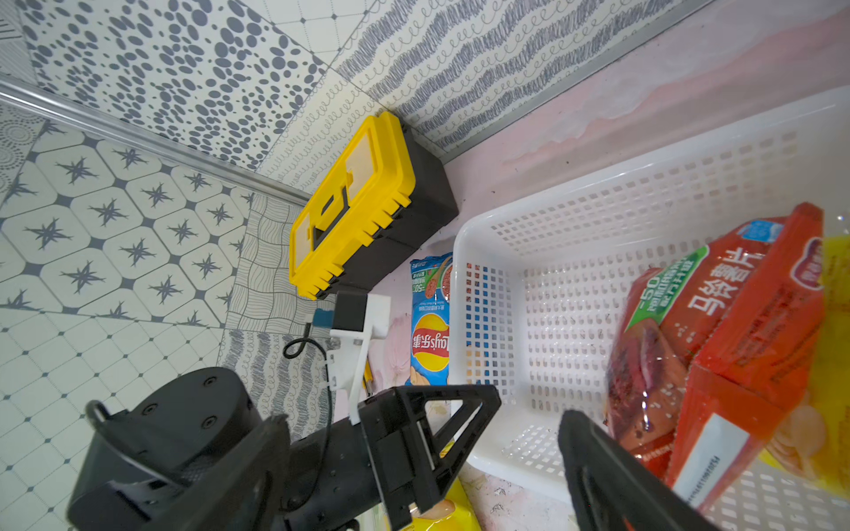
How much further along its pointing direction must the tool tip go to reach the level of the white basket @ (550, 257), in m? Roughly 0.300 metres.
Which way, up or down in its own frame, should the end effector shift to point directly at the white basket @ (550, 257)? The gripper should go down.
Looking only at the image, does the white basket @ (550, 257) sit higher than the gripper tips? Yes.
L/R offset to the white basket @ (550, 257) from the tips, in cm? Best guess: 17.2 centimetres to the right.
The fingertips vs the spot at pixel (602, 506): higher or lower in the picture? The fingertips are higher in the picture.
